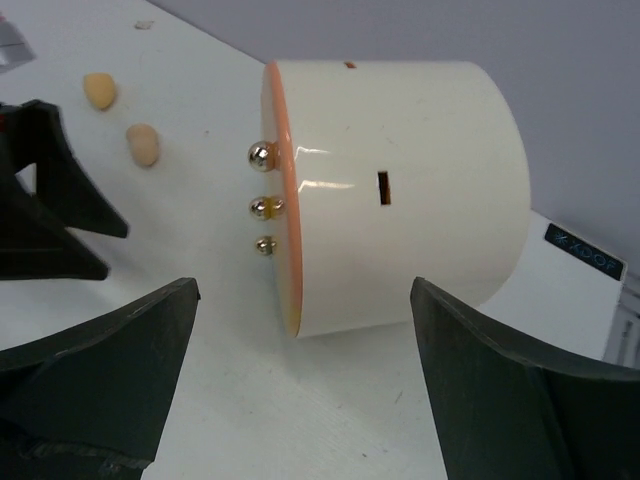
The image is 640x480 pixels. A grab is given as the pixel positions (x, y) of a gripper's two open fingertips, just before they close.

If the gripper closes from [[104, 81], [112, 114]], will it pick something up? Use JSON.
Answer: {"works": true}

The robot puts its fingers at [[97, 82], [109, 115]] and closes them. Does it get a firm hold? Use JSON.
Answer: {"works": true}

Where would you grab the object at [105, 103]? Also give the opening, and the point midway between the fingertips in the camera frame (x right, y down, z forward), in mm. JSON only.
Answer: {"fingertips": [[82, 105], [126, 91]], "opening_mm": 62, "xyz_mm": [-312, -214, 562]}

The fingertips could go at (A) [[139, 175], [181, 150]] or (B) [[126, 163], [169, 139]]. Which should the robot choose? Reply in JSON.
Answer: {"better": "B", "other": "slips"}

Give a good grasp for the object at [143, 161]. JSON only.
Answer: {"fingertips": [[123, 154], [167, 148]]}

